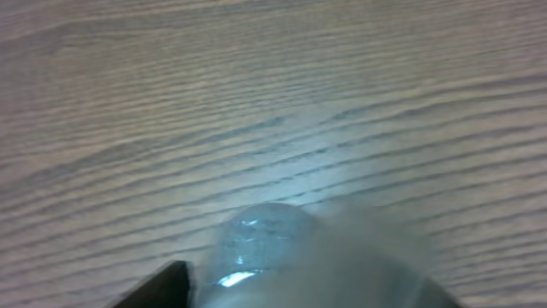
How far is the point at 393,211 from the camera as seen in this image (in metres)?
0.190

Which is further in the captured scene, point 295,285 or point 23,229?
point 23,229

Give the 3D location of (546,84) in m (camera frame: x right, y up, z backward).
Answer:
(0.166, 0.043, -0.195)

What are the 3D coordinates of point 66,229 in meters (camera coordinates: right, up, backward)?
(-0.132, -0.048, -0.212)

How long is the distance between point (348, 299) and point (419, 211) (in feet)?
0.210

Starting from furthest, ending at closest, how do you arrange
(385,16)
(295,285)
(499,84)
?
(385,16)
(499,84)
(295,285)

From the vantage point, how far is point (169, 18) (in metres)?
0.240

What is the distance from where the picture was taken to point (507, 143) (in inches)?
7.48

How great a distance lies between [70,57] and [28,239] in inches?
5.04

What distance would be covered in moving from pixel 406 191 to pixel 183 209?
135 mm

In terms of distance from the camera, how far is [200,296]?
186 mm

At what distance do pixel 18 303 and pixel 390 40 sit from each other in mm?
287

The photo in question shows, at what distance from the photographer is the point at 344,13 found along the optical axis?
223 mm

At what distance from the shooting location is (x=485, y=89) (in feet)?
0.653

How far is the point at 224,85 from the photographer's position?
0.222m

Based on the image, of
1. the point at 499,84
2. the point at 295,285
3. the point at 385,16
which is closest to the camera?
the point at 295,285

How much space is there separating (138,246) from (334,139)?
0.138 metres

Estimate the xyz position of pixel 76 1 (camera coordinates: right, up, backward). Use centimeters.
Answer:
(-14.8, 11.5, -25.4)

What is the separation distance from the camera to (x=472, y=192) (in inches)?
7.34

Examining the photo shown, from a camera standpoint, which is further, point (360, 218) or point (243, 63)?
point (243, 63)

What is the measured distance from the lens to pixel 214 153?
21.2cm

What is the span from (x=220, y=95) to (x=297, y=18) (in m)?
0.075

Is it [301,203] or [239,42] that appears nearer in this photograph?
[301,203]
